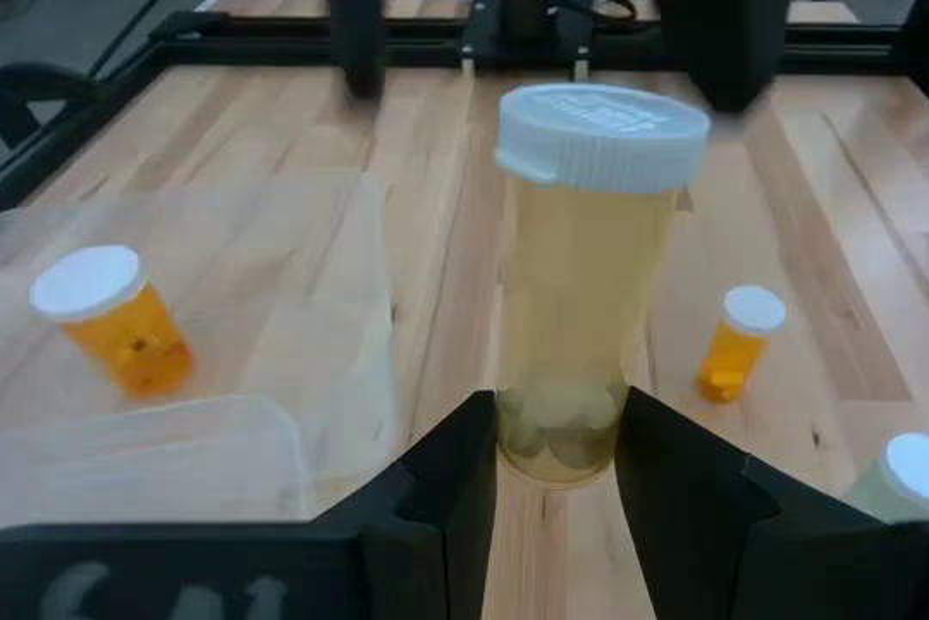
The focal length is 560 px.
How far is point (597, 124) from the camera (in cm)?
6.9
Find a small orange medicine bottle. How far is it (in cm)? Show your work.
Pixel: (92, 293)
Opposite edges: (61, 259), (186, 374)
Apparent span = √((186 − 61)² + (374 − 259)²) = 170 px
Physical span ≈ 8.0 cm
Depth = focal length × physical span ÷ apparent span = 560 × 8.0 ÷ 170 = 26.4 cm
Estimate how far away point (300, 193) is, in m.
0.414
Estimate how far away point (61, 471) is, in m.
0.209
